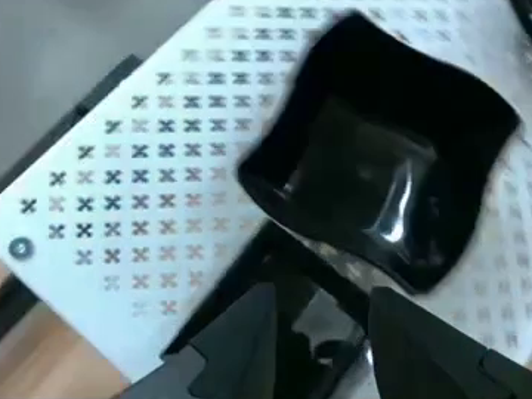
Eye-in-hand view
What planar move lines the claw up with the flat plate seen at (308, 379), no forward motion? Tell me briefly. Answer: About 0.2 cm left and 6.9 cm down.
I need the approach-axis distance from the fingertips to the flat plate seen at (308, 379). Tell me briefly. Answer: 6.6 cm forward.
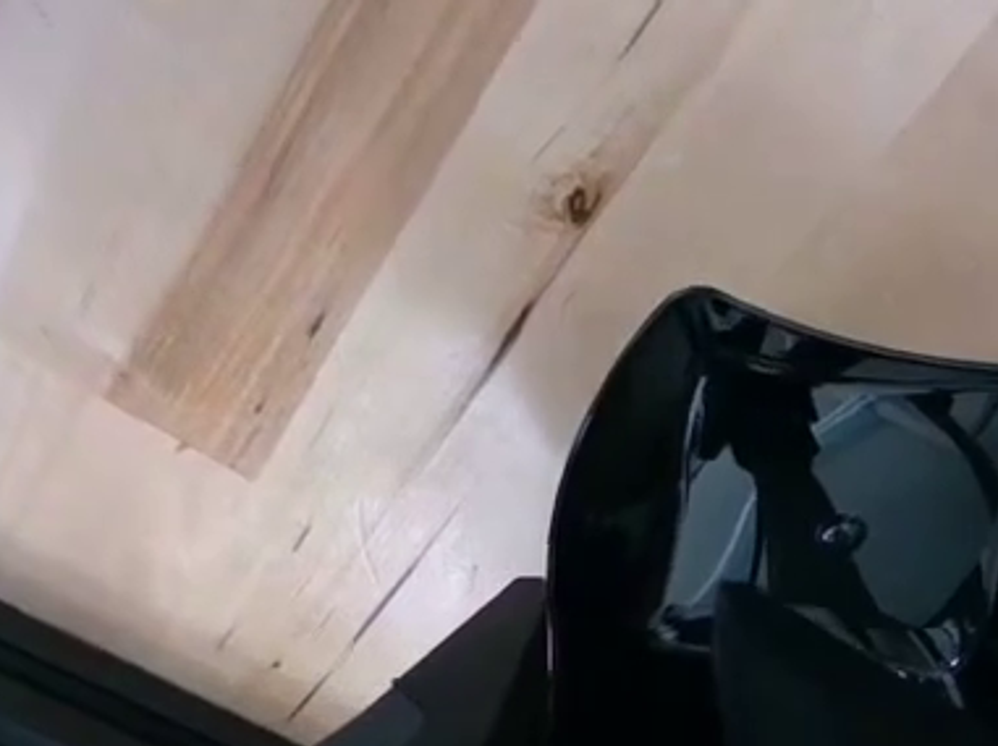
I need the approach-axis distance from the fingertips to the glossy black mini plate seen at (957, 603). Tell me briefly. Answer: 1.0 cm forward.
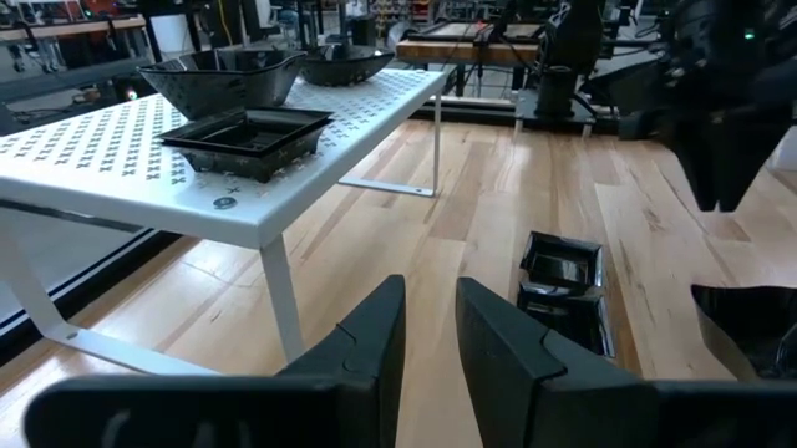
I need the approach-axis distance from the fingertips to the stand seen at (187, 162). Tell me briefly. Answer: 11.4 cm forward.
